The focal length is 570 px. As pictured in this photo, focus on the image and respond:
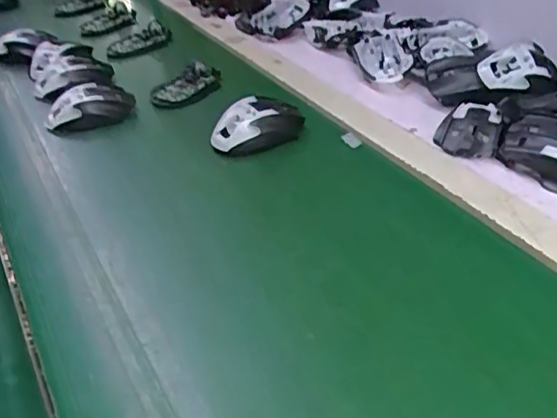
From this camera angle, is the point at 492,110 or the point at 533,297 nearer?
the point at 533,297

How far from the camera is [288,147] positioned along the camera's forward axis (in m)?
0.659

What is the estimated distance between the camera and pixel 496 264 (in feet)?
1.640

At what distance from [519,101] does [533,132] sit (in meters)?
0.079

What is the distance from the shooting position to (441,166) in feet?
2.089

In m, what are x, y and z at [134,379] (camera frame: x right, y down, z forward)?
(-0.107, 0.126, 0.424)

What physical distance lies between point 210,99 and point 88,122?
0.533ft

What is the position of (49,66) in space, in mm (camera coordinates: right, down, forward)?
(-334, -207, 837)

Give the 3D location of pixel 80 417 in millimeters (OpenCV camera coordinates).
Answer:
(-143, 150, 413)

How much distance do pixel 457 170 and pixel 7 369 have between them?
1.541 ft

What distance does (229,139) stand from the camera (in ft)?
2.242

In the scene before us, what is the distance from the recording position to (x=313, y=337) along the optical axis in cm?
45.2

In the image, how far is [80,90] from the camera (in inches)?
29.67

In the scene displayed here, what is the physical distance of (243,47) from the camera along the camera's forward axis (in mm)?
927

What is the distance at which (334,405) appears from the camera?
0.413m

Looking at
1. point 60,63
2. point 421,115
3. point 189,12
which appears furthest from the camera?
point 189,12

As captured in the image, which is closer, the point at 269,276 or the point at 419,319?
the point at 419,319

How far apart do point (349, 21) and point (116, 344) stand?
641 mm

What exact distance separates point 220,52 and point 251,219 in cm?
38.0

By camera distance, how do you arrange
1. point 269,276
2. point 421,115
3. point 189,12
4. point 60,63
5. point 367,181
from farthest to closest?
point 189,12 → point 60,63 → point 421,115 → point 367,181 → point 269,276

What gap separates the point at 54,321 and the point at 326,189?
282 millimetres

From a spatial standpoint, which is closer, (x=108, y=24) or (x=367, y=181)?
(x=367, y=181)

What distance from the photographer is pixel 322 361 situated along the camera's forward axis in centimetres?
43.9
